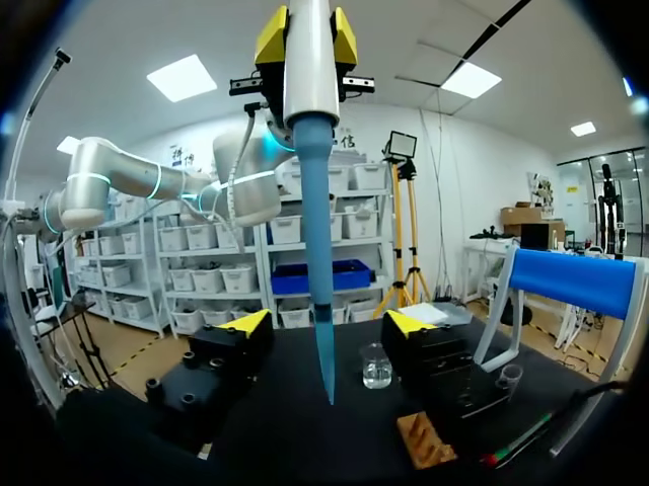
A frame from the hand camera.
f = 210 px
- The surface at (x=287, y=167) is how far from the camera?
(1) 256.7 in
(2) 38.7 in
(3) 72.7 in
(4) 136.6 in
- (3)
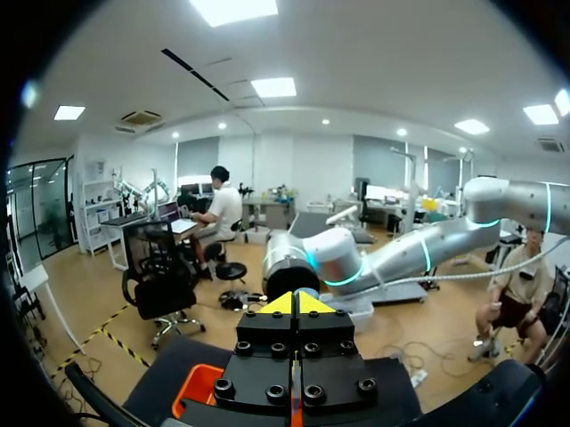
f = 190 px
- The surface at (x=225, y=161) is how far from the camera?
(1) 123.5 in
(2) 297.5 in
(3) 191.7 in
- (3)
